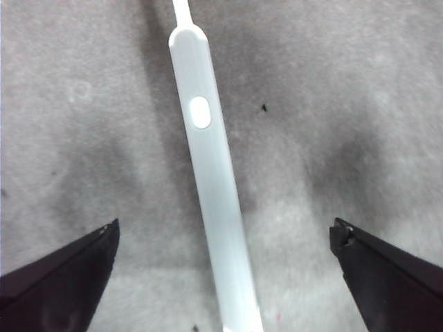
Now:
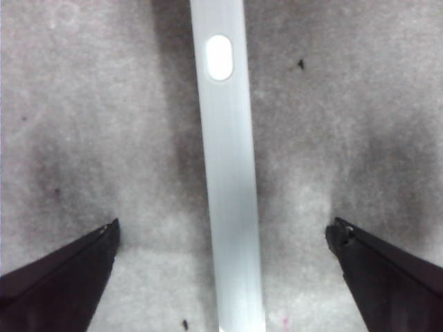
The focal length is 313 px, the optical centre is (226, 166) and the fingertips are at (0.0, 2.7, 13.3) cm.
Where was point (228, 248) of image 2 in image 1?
[221, 253]
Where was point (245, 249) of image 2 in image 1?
[236, 255]
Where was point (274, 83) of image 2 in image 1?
[245, 124]
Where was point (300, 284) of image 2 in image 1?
[286, 283]
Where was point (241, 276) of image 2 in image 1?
[236, 277]
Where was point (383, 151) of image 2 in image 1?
[337, 167]
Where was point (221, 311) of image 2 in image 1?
[223, 311]
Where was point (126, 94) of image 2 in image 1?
[132, 145]
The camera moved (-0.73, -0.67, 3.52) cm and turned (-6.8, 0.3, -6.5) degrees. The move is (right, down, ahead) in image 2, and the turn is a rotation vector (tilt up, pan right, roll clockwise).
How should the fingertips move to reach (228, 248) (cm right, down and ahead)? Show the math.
Match in image 1: (221, 253)
Lens distortion: small
With the camera's turn undone = (221, 253) rotated by (6.8, -0.3, 6.5) degrees = (212, 213)
Disparity in y = 213 − 248 = -35 px
Pixels from centre = 213 − 166 = 47 px
Depth = (focal length × move down − pixels from centre × move ahead) ÷ disparity = (313 × (-0.67) − 47 × 3.52) ÷ (-35) = (-209.71 − 165.44) ÷ (-35) = -375.15 ÷ (-35) = 10.7 cm
Right of the camera = (x − centre x) × depth ÷ focal length = (228 − 226) × 10.7 ÷ 313 = 0.1 cm
Down from the camera = (y − centre y) × depth ÷ focal length = (248 − 166) × 10.7 ÷ 313 = 2.8 cm
From the fingertips = (right, down, depth) − fingertips = (0.1, 2.8, 10.7) − (0.0, 2.7, 13.3) = (0.1, 0.1, -2.6) cm
Between the fingers? yes
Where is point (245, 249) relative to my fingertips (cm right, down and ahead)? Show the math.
Match in image 1: (236, 255)
Lens distortion: small
With the camera's turn undone = (236, 255) rotated by (6.8, -0.3, 6.5) degrees = (226, 216)
Disparity in y = 216 − 249 = -33 px
Pixels from centre = 216 − 166 = 50 px
Depth = (focal length × move down − pixels from centre × move ahead) ÷ disparity = (313 × (-0.67) − 50 × 3.52) ÷ (-33) = (-209.71 − 176) ÷ (-33) = -385.71 ÷ (-33) = 11.7 cm
Right of the camera = (x − centre x) × depth ÷ focal length = (245 − 226) × 11.7 ÷ 313 = 0.7 cm
Down from the camera = (y − centre y) × depth ÷ focal length = (249 − 166) × 11.7 ÷ 313 = 3.1 cm
From the fingertips = (right, down, depth) − fingertips = (0.7, 3.1, 11.7) − (0.0, 2.7, 13.3) = (0.7, 0.4, -1.6) cm
Between the fingers? yes
